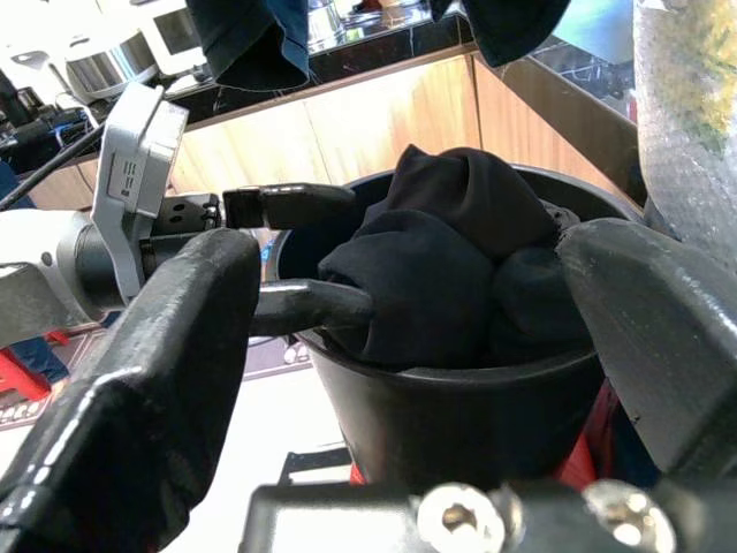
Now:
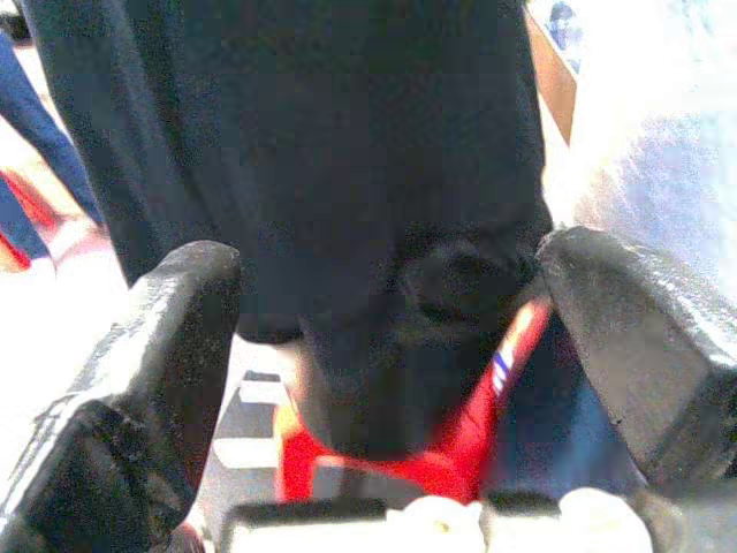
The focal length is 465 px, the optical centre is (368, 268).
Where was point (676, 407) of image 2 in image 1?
on the gripper
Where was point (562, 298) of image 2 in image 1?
on the gripper
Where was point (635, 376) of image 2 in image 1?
on the gripper
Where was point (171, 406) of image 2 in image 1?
on the gripper
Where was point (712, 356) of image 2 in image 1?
on the gripper
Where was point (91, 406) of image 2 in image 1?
on the gripper
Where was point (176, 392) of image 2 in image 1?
on the gripper
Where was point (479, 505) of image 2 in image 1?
on the gripper
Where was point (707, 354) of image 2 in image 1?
on the gripper
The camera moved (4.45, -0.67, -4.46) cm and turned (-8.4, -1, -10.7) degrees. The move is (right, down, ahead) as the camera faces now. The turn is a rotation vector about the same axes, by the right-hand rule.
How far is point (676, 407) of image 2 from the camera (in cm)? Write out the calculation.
Match in image 1: it moves with the camera, so can't triangulate
Depth ≈ 6.2 cm
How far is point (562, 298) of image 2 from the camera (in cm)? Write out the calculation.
Match in image 1: it moves with the camera, so can't triangulate
Depth ≈ 9.4 cm
